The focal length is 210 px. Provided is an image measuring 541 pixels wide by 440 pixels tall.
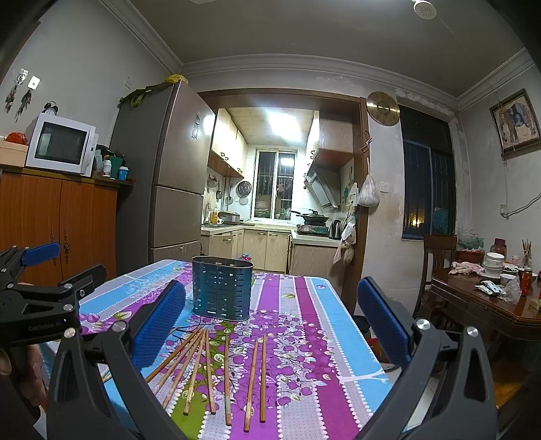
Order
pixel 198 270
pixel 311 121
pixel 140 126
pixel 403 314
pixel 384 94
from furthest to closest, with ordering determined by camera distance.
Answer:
pixel 311 121 → pixel 384 94 → pixel 140 126 → pixel 198 270 → pixel 403 314

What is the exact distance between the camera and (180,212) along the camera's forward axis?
124.8cm

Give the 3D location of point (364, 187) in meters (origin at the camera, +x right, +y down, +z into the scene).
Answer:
(0.737, -0.286, 1.509)

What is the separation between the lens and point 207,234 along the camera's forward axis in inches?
77.10

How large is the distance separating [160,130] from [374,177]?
160.0 cm

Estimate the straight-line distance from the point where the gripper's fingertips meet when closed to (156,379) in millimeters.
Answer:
284

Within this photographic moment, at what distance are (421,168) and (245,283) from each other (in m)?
1.994

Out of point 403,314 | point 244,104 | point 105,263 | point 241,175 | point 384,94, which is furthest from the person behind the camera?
point 241,175

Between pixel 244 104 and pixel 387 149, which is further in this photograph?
pixel 244 104

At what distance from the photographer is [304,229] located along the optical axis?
2426mm

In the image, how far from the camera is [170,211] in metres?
1.137

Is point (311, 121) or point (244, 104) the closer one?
point (244, 104)

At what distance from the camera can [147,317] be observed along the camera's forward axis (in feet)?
0.250

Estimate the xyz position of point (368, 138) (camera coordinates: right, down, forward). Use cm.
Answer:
(82.0, -72.6, 151.9)

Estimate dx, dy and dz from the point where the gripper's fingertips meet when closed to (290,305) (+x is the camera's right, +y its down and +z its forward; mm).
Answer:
(54, 202, 449)

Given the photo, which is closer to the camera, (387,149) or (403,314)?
(403,314)

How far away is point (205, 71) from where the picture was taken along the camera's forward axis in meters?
1.614

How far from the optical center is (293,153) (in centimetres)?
383.2

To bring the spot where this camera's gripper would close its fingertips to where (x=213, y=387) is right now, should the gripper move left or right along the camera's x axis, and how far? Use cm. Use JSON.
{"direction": "left", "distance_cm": 8.9}

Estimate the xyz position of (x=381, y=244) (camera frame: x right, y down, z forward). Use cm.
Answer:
(90.6, 17.2, 153.9)

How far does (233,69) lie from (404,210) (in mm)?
2068

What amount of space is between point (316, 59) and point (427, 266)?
2192 mm

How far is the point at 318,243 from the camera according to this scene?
1858 mm

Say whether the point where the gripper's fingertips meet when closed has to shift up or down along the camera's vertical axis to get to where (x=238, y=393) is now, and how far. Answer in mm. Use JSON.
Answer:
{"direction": "down", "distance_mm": 214}

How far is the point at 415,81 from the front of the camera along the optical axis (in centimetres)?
138.4

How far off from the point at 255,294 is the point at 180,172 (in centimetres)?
93.7

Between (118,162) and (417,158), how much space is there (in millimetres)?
2395
